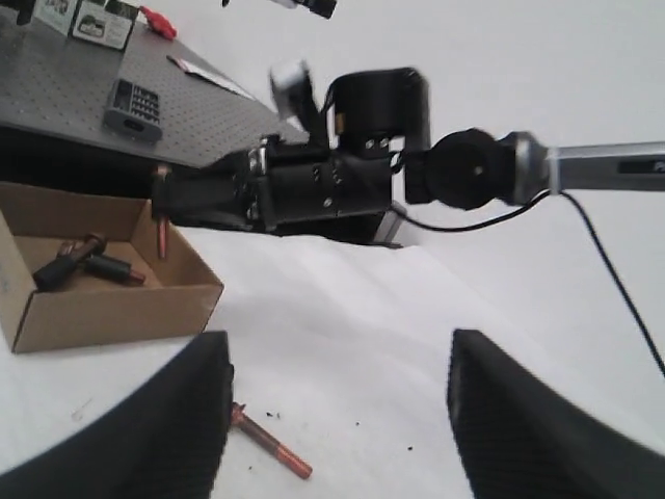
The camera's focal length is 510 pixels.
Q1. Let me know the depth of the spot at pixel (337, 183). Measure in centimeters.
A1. 37.6 cm

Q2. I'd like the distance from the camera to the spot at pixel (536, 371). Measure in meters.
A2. 0.724 m

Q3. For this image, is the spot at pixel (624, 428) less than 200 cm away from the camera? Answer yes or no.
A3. Yes

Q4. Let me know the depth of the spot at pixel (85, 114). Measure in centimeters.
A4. 61.2 cm

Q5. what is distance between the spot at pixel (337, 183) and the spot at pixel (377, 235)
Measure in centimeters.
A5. 62.2 cm

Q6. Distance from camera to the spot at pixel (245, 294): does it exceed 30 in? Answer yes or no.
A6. No

